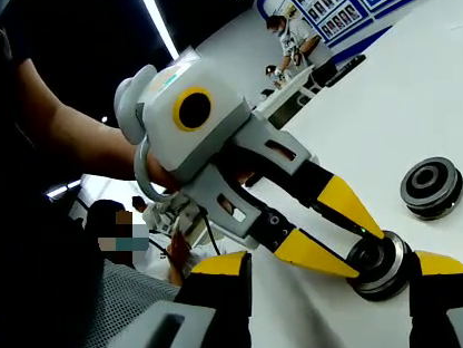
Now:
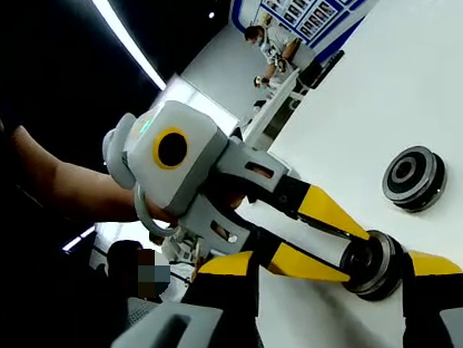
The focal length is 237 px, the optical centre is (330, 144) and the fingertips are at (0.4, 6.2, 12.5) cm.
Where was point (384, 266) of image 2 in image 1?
[395, 267]
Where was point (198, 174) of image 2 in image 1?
[214, 142]
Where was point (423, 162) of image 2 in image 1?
[445, 173]
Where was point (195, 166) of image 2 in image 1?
[213, 133]
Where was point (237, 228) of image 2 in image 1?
[247, 205]
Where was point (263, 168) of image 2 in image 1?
[284, 149]
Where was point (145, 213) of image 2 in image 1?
[144, 174]
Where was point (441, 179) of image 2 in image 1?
[458, 191]
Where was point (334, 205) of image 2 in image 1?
[355, 199]
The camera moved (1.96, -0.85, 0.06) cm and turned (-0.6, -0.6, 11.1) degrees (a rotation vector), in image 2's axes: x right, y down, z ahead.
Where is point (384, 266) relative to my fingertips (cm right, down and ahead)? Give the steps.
Same point in image 1: (395, 267)
Lens distortion: too large to triangulate
Depth by eye ~ 11.1 cm
Right of the camera ~ 2.8 cm
Down from the camera ~ 6.4 cm
From the fingertips = (right, down, depth) - fingertips = (2.8, 6.4, 11.1) - (0.4, 6.2, 12.5) = (2.4, 0.2, -1.4) cm
Between the fingers? maybe
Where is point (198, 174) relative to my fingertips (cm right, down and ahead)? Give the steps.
Same point in image 1: (214, 142)
Lens distortion: too large to triangulate
Depth by eye ~ 14.7 cm
Right of the camera ~ -9.3 cm
Down from the camera ~ 2.1 cm
From the fingertips = (right, down, depth) - fingertips = (-9.3, 2.1, 14.7) - (0.4, 6.2, 12.5) = (-9.7, -4.1, 2.2) cm
Between the fingers? no
